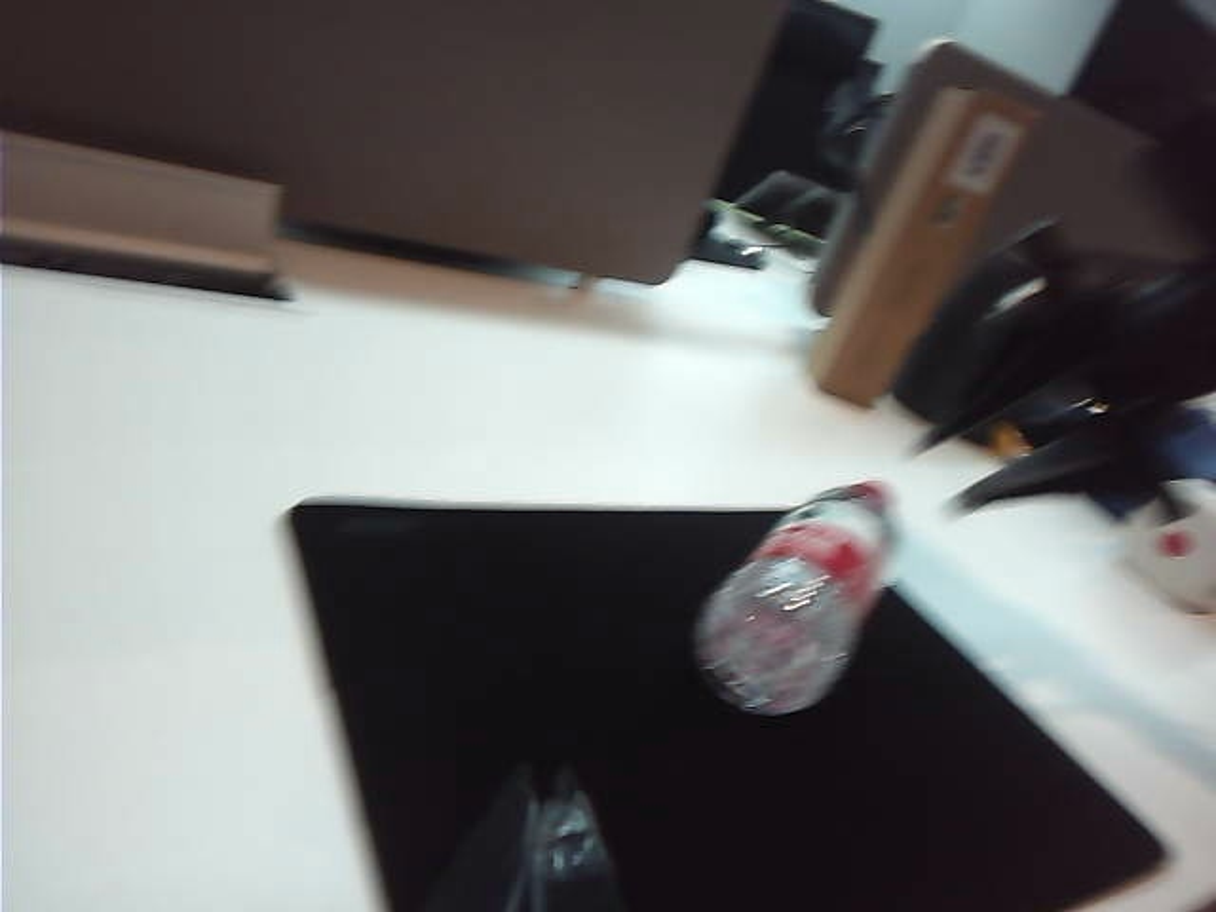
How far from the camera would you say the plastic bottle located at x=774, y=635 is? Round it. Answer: Roughly 37 cm
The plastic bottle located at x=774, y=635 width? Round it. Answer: Roughly 6 cm
